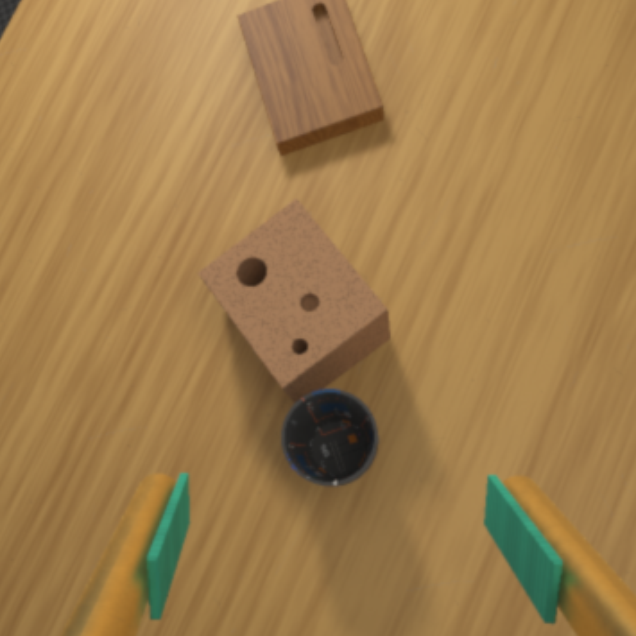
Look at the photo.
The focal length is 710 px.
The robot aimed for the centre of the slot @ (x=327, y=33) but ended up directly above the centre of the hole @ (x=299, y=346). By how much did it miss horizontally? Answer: 207 mm
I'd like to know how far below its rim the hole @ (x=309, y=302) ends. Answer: 6 mm
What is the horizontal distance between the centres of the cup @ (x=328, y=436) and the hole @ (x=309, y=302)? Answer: 68 mm
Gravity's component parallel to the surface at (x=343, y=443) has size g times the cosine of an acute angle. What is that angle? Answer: 90°
